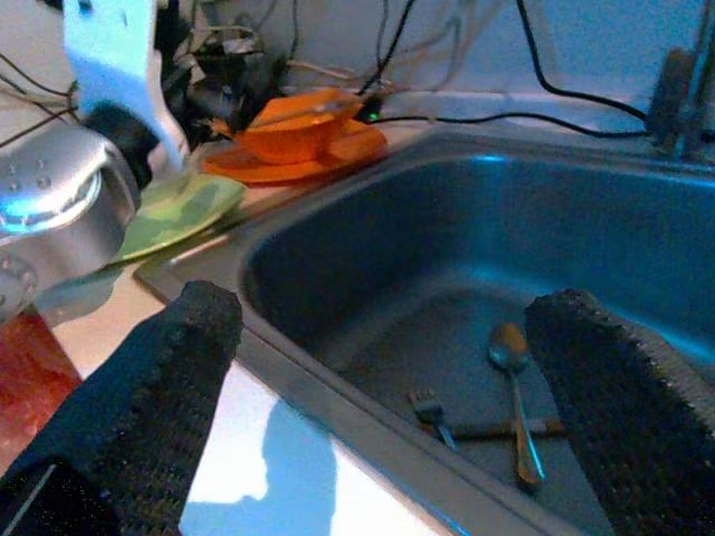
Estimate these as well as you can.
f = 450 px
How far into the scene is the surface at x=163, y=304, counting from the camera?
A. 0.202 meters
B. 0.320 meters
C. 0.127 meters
B. 0.320 meters

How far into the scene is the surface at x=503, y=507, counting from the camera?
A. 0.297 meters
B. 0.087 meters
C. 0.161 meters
C. 0.161 meters

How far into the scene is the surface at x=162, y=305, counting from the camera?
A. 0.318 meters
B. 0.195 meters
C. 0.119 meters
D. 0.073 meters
A. 0.318 meters

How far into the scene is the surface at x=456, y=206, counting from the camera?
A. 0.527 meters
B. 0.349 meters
A. 0.527 meters

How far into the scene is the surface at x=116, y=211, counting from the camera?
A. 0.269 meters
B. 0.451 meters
A. 0.269 meters

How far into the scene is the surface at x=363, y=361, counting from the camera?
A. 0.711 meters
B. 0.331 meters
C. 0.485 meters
C. 0.485 meters

